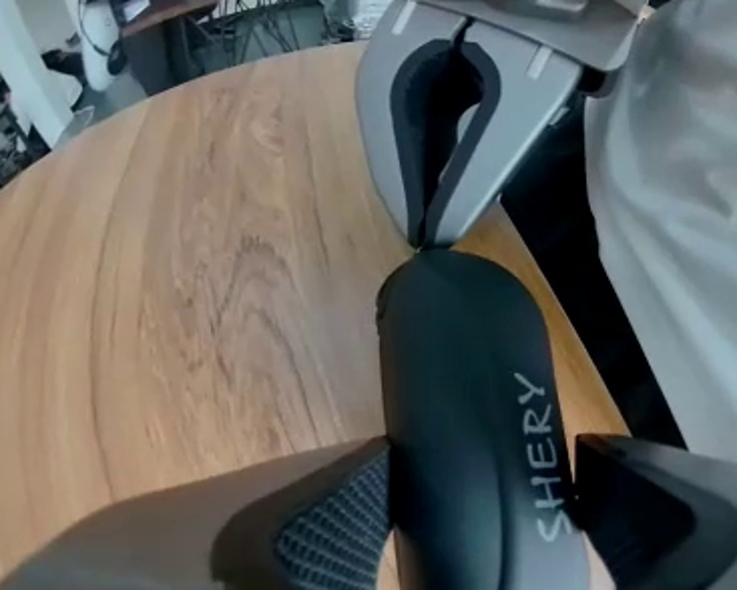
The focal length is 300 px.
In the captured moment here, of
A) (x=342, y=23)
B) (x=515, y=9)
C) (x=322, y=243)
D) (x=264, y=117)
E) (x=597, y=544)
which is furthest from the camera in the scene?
(x=342, y=23)

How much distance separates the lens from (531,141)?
0.097 meters

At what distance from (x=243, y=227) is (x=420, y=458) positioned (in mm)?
183

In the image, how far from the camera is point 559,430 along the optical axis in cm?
7.9

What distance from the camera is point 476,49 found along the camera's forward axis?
0.309ft

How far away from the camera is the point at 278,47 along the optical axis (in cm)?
176.1

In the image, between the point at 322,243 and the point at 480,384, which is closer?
the point at 480,384

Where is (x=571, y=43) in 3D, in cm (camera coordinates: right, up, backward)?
(6.5, 9.4, -7.3)

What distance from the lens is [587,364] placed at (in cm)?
13.7

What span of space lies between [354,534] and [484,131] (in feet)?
0.466

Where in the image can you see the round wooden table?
(145, 328)

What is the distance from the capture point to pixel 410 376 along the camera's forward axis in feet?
0.325

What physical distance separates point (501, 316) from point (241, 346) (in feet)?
0.460

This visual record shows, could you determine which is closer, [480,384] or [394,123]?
[480,384]

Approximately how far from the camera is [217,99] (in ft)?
0.951

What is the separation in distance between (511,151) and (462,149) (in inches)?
0.78

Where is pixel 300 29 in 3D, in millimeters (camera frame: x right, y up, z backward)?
(-633, 1879, -1874)

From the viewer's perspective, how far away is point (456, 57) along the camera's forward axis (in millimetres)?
106
